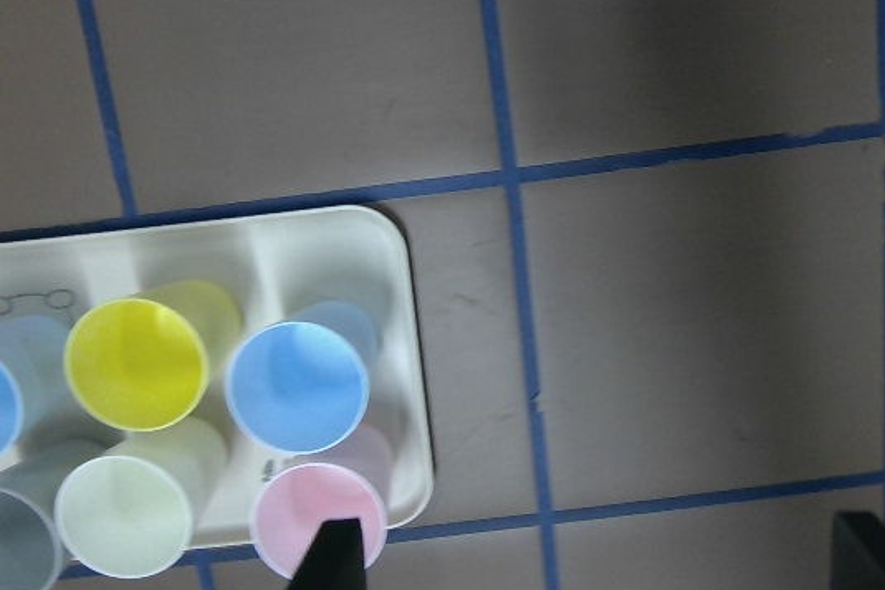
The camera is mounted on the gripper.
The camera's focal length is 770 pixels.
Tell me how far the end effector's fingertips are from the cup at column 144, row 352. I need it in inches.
Roughly 13.9 inches
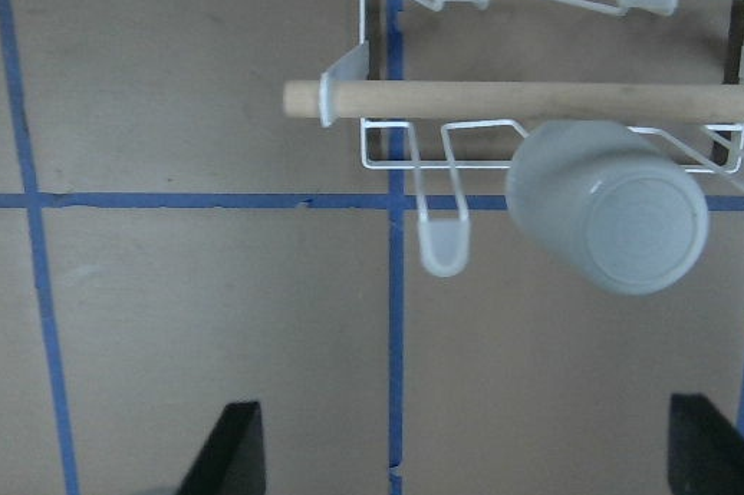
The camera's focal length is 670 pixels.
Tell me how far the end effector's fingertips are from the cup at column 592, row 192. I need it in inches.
Roughly 5.0 inches
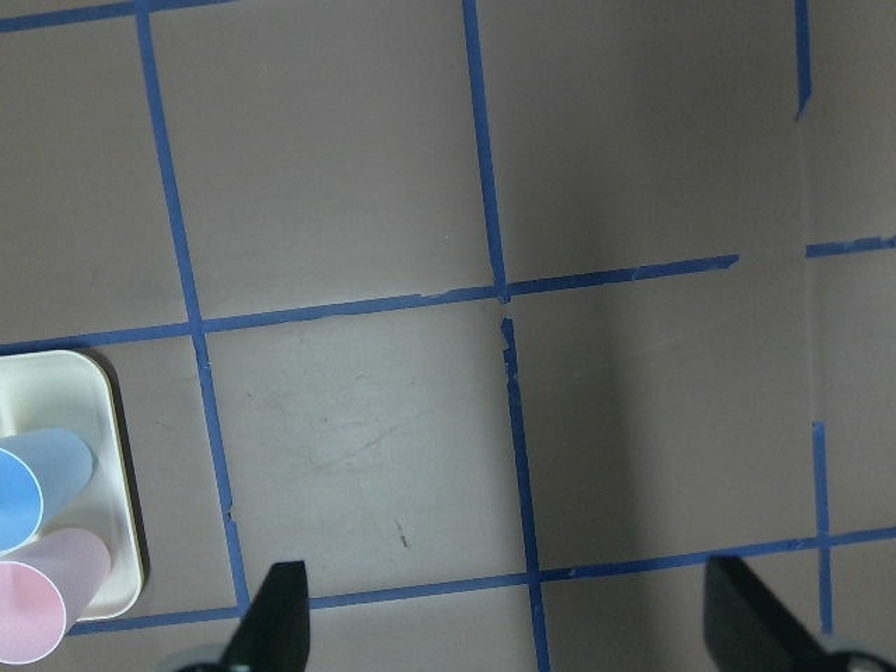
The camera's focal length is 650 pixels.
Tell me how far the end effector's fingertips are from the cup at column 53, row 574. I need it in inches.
Roughly 17.2 inches
